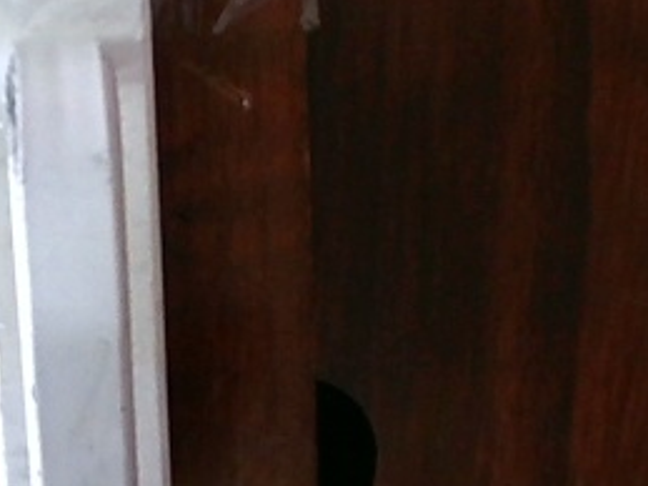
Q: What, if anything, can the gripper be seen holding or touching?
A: The gripper can't be clearly seen holding or touching anything.
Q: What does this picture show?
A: It shows a close view of a dark reddish-brown wood-grain surface with a black rounded shape at the bottom and a whitish, molded vertical piece along the left side.
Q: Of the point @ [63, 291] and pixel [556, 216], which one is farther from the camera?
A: pixel [556, 216]
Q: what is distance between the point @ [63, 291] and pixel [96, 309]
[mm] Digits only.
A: 5
